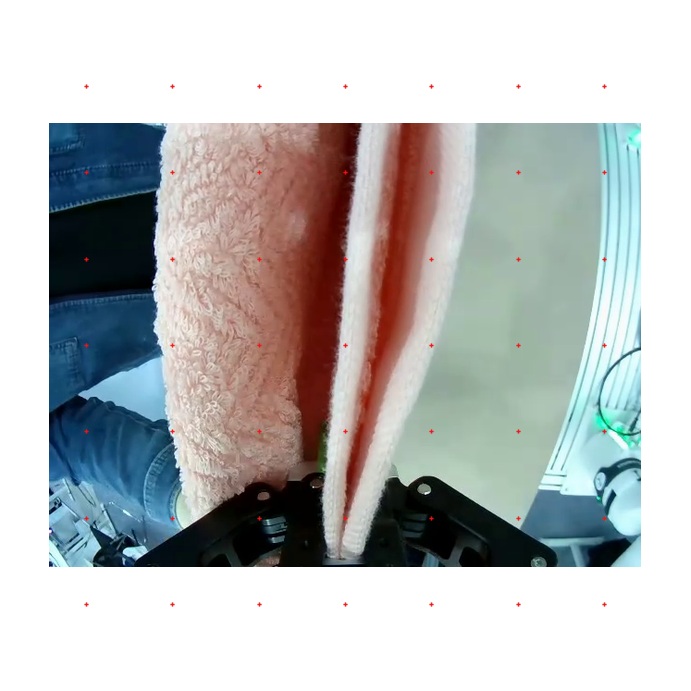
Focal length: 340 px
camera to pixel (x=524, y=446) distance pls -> 52.3 centimetres
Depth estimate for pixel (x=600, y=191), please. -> 37.6 centimetres
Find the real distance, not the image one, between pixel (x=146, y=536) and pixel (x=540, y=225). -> 358.0 centimetres
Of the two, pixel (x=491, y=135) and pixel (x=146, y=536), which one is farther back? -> pixel (x=146, y=536)
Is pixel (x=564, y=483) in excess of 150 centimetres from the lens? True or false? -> false
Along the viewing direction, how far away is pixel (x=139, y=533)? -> 248.3 centimetres
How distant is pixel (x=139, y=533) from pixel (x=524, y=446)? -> 342.8 centimetres
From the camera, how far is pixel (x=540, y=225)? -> 42.5 centimetres
